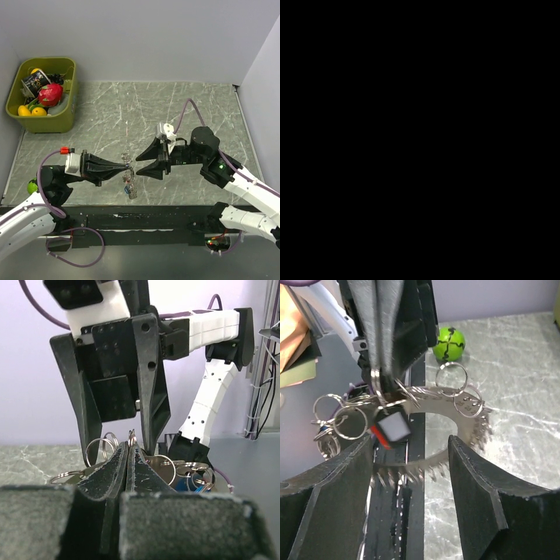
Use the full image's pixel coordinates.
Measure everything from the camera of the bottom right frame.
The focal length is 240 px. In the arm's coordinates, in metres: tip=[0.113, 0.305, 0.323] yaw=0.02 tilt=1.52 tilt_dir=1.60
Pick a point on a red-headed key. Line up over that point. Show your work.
Red-headed key: at (390, 431)
Spot straight below the gripper: (441, 534)
Gap right in the image ≈ -0.013 m
Gap up in the image ≈ 0.006 m
Image right, in the arm's axes = (cos(yaw), sin(yaw)) = (cos(0.02), sin(0.02)) = (1.000, 0.020)
Image up, in the arm's axes = (-sin(yaw), cos(yaw)) = (-0.020, 1.000)
Move = gap right * image right + gap up * image up = -0.013 * (1.000, 0.020) + 0.006 * (-0.020, 1.000) = (-0.013, 0.006) m
Goal = tip + move = (0.113, 0.305) + (-0.013, 0.006) = (0.100, 0.311) m
Length of the move = sqrt((-0.013)^2 + 0.006^2) = 0.014 m
Already lined up (within 0.02 m)? 0.014 < 0.02, so yes
